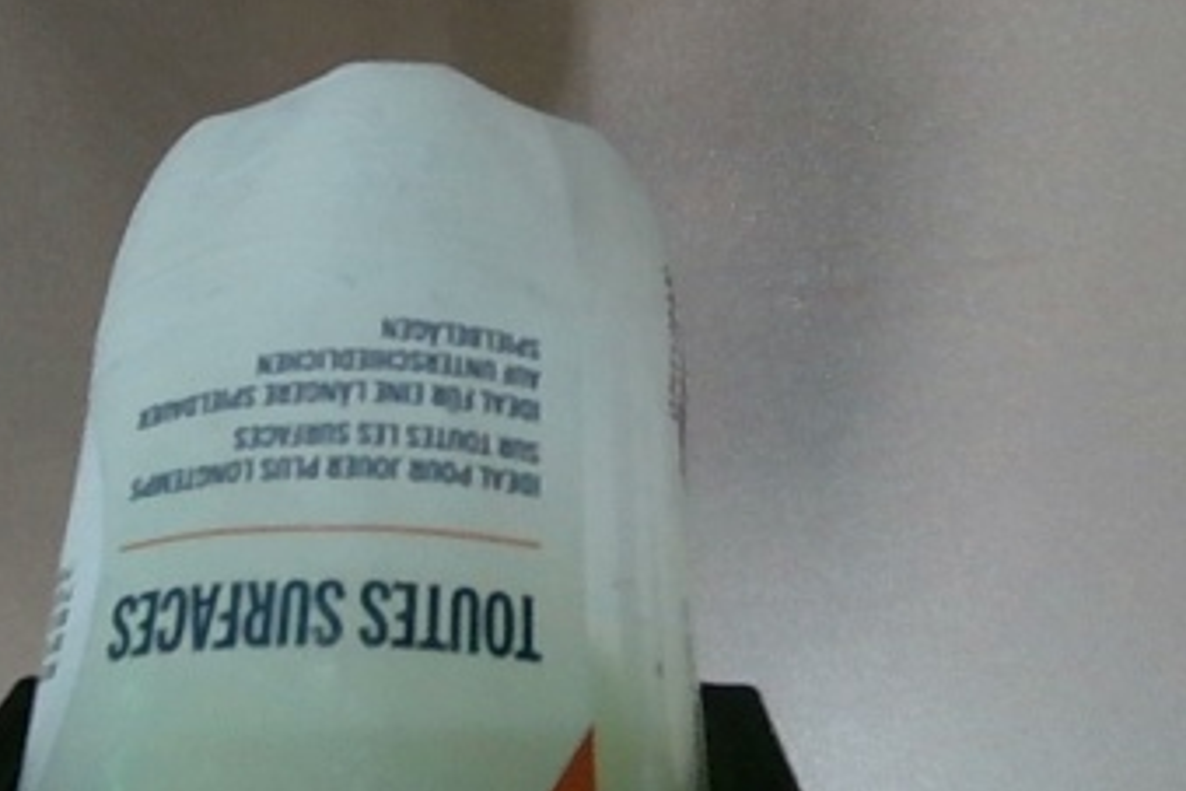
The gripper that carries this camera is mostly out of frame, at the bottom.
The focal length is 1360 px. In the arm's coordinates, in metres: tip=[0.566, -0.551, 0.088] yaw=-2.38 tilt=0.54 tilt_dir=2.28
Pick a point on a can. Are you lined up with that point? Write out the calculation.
Can: at (358, 607)
Spot straight below the gripper: (428, 321)
Error right in the image ≈ 0.003 m
Error up in the image ≈ 0.061 m (measured parallel to the ground, though from here the point appears below the landing spot)
Image right, in the arm's axes = (cos(yaw), sin(yaw)) = (cos(-2.38), sin(-2.38)) = (-0.724, -0.690)
Image up, in the arm's axes = (-sin(yaw), cos(yaw)) = (0.690, -0.724)
Move = error right × image right + error up × image up = 0.003 × (-0.724, -0.690) + 0.061 × (0.690, -0.724) = (0.040, -0.046) m
Target = tip + move = (0.566, -0.551) + (0.040, -0.046) = (0.606, -0.597) m
Distance to move = √(0.040² + (-0.046)²) = 0.061 m
Lined up (within 0.02 m)? 0.061 ≥ 0.02, so no
